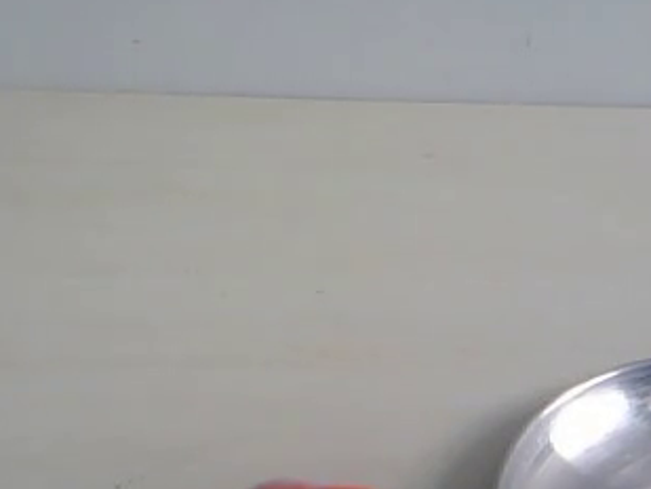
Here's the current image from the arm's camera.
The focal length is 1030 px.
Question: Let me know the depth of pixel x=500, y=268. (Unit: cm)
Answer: roughly 50.7 cm

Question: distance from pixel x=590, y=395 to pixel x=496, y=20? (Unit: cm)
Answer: roughly 32.3 cm

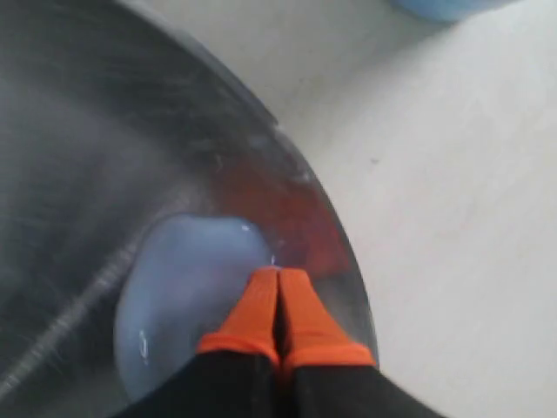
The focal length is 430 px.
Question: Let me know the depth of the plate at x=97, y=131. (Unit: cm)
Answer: roughly 11.1 cm

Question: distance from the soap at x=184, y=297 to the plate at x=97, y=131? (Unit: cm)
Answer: roughly 5.0 cm

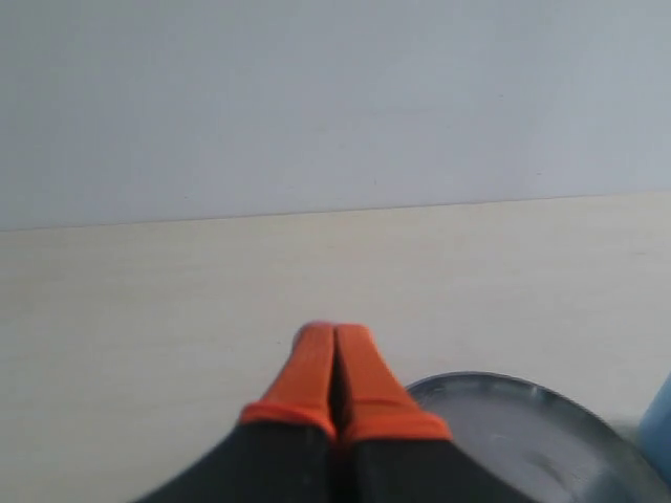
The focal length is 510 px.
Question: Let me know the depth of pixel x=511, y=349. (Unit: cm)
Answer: roughly 52.0 cm

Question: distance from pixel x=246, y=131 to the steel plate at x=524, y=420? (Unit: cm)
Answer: roughly 42.0 cm

